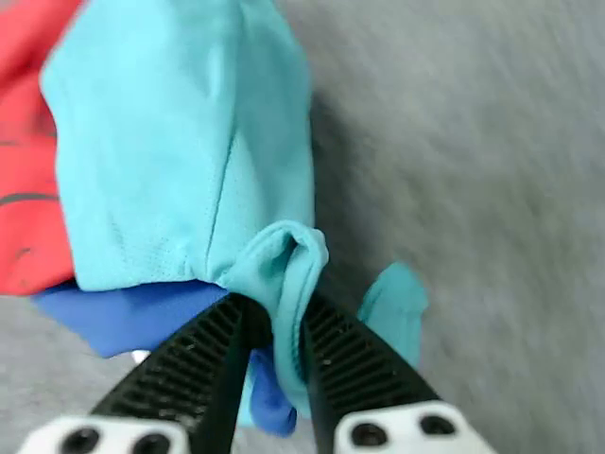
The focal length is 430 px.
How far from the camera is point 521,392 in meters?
0.232

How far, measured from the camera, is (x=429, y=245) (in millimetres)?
242

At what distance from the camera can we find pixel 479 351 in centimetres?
23.5

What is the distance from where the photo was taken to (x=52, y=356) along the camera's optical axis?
261 mm

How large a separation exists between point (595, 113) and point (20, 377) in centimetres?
36.9

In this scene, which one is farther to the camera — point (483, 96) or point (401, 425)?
point (483, 96)

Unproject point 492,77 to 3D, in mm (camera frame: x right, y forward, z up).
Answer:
(115, 247, 83)

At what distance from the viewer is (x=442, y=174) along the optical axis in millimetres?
245

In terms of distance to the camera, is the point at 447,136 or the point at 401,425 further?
the point at 447,136

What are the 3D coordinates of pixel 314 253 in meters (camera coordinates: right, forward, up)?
(0.006, 0.114, -0.008)

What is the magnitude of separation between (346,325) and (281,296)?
0.93 inches

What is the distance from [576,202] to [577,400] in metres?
0.106

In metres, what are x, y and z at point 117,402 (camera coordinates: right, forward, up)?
(-0.033, 0.081, -0.034)

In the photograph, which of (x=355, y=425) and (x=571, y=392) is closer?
(x=355, y=425)

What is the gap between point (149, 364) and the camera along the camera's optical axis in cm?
9.2

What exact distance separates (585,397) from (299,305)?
20.5 cm

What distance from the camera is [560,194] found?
0.237 meters

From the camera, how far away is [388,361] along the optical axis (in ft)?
0.303

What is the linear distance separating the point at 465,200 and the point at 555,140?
0.059 meters

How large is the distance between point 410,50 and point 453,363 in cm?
18.0

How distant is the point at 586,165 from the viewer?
9.33 inches
